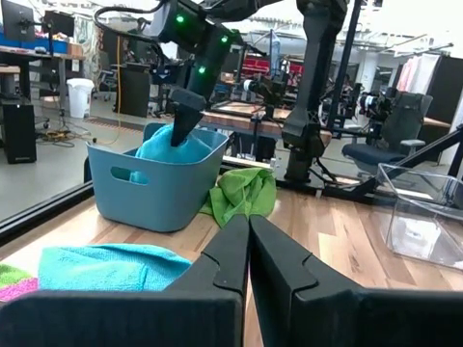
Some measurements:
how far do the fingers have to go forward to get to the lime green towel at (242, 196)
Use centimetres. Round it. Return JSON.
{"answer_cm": 40}

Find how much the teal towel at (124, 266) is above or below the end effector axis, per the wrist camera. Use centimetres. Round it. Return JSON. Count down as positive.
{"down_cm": 9}

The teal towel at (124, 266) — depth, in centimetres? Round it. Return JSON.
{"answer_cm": 24}

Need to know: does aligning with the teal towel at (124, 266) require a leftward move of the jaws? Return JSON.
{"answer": true}

